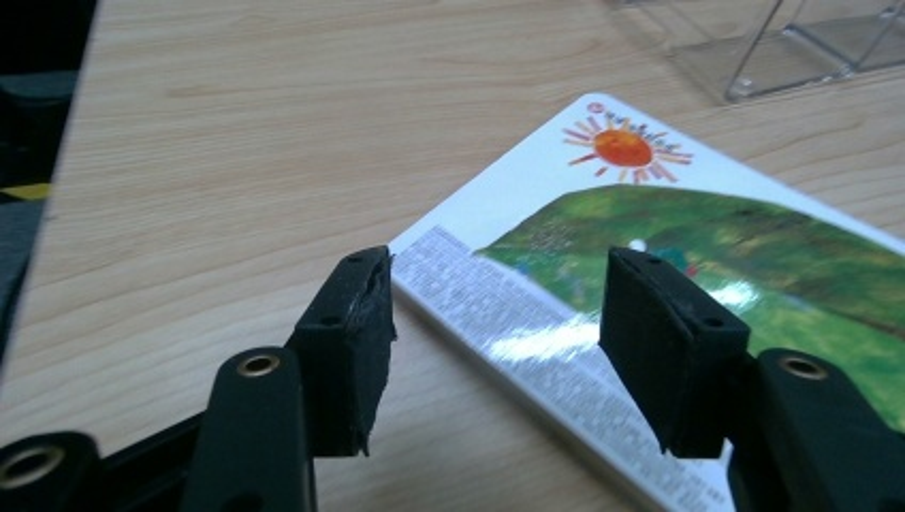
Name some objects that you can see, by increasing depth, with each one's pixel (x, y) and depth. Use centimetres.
- white green picture book: [511, 265]; 14.7 cm
- clear acrylic container: [737, 50]; 25.0 cm

